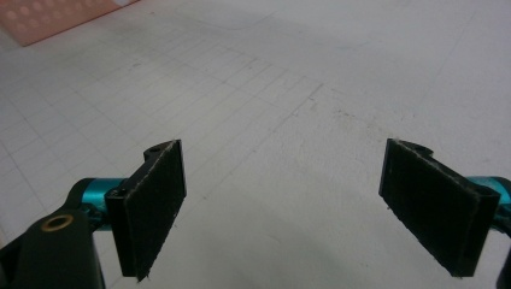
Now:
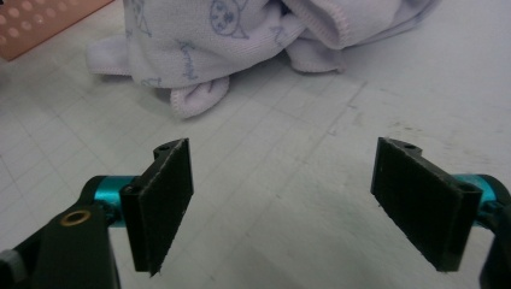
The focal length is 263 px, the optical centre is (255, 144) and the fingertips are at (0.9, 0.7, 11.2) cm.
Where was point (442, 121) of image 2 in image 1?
[369, 111]
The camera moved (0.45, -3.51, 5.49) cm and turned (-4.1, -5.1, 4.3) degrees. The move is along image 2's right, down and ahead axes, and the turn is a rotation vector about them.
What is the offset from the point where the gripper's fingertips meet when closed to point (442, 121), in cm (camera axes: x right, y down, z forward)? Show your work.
Same point in image 1: (369, 111)
Lens distortion: small
Without the rotation = (369, 111) rotated by (4.1, 5.1, -4.3) degrees = (396, 80)
Shift in x = 396 - 442 = -46 px
Pixels from centre = 396 - 255 = 141 px
Depth = (focal length × move right - pixels from centre × move ahead) / shift = (263 × 0.45 - 141 × 5.49) / (-46) = (118.35 - 774.09) / (-46) = -655.74 / (-46) = 14.3 cm
Right of the camera = (x - centre x) × depth / focal length = (442 - 255) × 14.3 / 263 = 10.2 cm
Down from the camera = (y - centre y) × depth / focal length = (121 - 144) × 14.3 / 263 = -1.3 cm
Offset = (right, down, depth) - fingertips = (10.2, -1.3, 14.3) - (0.9, 0.7, 11.2) = (9.3, -2.0, 3.1) cm
Between the fingers? no
